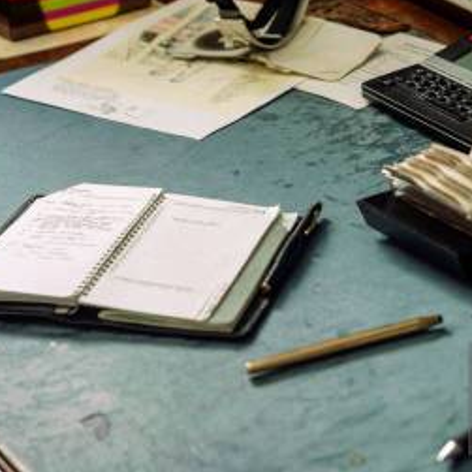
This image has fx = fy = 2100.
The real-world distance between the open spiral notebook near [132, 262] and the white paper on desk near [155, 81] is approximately 1.1 ft.
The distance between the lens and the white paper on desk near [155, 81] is 5.6 ft.
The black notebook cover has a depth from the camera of 4.4 ft.
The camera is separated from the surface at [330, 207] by 4.8 ft.
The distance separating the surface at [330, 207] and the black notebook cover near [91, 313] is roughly 0.7 ft.
